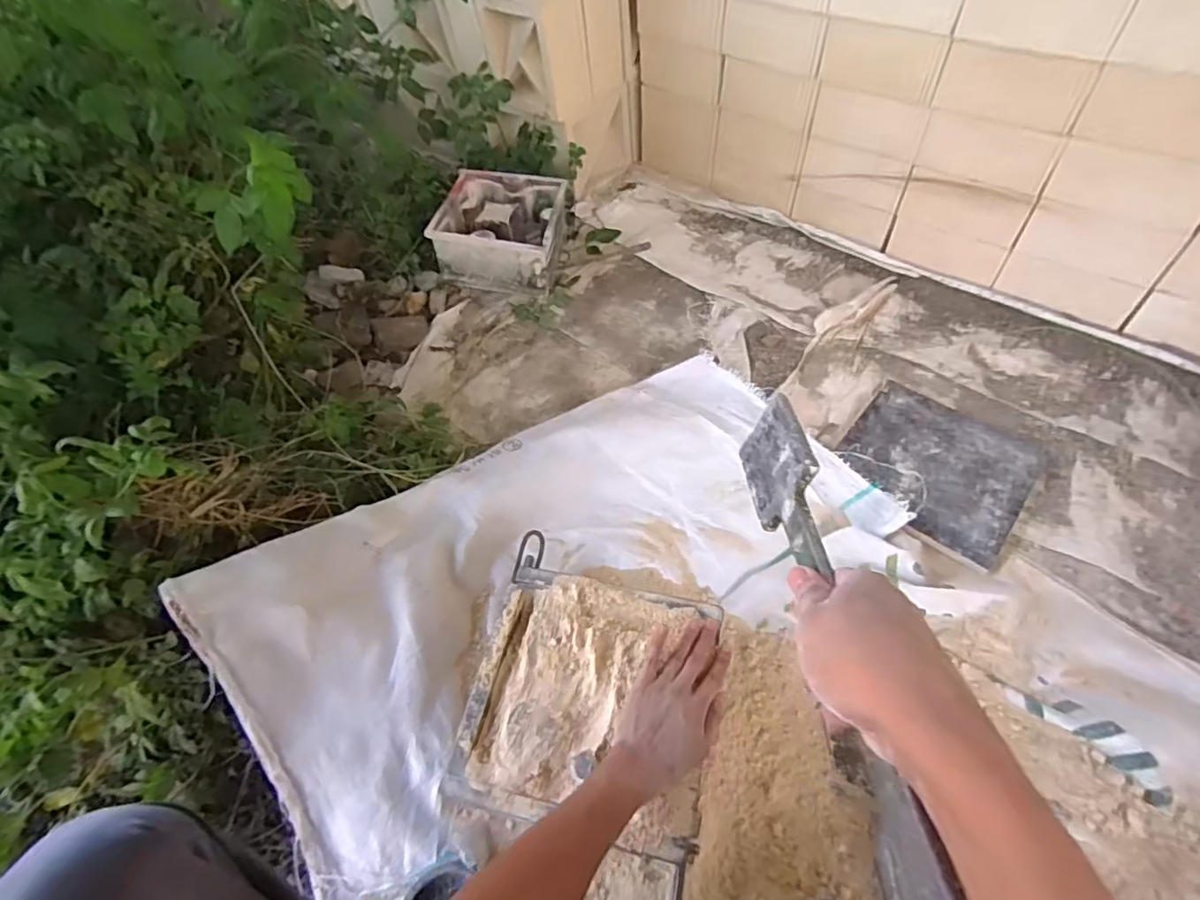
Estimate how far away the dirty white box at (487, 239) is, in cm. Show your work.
Edge pixels: (424, 230), (565, 229)
Actual size ≈ 29.4 cm
Apparent size = sqrt((565 - 424)^2 + (230 - 229)^2) = 141 px
Focal length ≈ 580 px
Distance from the camera = focal length * actual size / apparent size = 580 * 29.4 / 141 = 120.9 cm
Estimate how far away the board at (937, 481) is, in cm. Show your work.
Edge pixels: (848, 430), (1020, 513)
Actual size ≈ 28.5 cm
Apparent size = sqrt((1020 - 848)^2 + (513 - 430)^2) = 191 px
Distance from the camera = focal length * actual size / apparent size = 580 * 28.5 / 191 = 86.5 cm
